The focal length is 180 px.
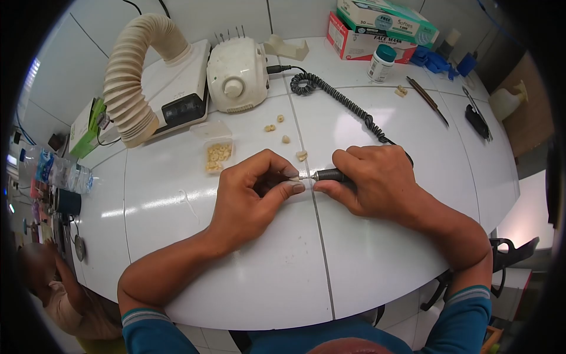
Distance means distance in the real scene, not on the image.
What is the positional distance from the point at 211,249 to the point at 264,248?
83mm

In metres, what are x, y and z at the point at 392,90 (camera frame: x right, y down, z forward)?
(0.230, -0.194, 0.293)

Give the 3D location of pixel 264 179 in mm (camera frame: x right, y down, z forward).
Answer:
(-27, -5, 263)

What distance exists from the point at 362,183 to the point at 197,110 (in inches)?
10.64

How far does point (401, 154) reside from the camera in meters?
0.202

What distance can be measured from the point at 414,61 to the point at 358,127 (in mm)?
310

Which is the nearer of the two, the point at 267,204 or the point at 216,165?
the point at 267,204

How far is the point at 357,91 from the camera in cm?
29.8

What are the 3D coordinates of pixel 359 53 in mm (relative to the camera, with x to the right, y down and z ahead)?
(167, -282, 295)

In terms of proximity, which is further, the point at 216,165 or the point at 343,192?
the point at 216,165

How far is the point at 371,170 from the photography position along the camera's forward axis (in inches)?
7.64

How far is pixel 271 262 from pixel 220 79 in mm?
296

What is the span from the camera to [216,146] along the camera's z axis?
28.4 centimetres

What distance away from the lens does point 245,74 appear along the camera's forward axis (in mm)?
245

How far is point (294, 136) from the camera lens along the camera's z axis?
0.944 ft

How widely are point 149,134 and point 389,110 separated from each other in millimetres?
397

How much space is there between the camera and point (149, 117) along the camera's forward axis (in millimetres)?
174

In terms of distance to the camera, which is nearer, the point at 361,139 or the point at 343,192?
the point at 343,192

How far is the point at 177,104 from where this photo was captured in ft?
0.803

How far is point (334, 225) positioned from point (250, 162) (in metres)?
0.151

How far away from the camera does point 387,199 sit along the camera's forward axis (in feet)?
0.642
